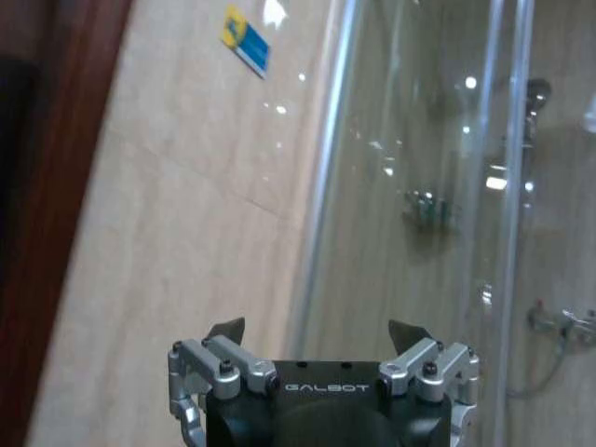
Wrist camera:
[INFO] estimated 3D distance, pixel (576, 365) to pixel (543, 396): 0.139m
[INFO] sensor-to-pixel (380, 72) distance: 0.812m
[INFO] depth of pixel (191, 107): 0.551m
